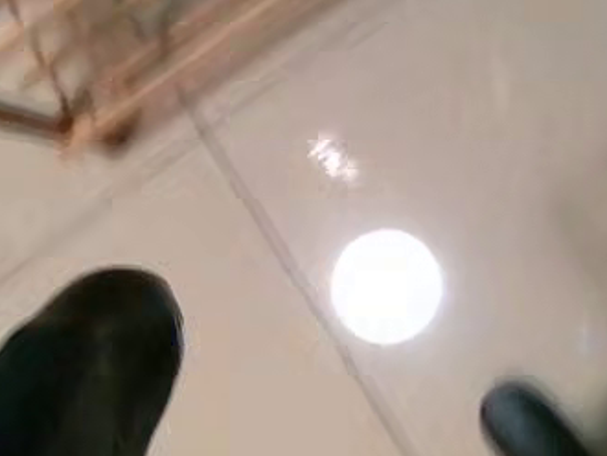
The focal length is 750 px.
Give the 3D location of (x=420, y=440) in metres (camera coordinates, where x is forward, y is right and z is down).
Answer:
(0.710, 0.112, 0.203)

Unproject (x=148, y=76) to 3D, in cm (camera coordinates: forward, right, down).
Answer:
(79.3, -16.1, -15.8)

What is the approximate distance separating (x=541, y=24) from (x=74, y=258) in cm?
52.9

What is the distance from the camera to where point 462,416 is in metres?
0.70

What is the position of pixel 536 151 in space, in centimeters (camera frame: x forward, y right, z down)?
(68.7, 21.8, -7.1)

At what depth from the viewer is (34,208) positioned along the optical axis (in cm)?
81.6

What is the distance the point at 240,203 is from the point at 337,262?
0.386 ft

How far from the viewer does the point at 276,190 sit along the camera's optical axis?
2.485 feet

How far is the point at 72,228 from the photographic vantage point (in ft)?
2.65

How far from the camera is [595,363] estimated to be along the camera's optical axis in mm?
669

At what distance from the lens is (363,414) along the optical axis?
728 mm

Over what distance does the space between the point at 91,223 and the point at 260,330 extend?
8.51 inches

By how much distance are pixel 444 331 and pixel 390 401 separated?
0.09 meters

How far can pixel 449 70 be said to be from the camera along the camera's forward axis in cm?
71.0

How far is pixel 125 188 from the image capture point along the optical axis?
80.0cm

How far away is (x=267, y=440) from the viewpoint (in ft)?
2.48

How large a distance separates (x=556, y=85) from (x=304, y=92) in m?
0.24

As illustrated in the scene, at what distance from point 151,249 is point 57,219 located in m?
0.11
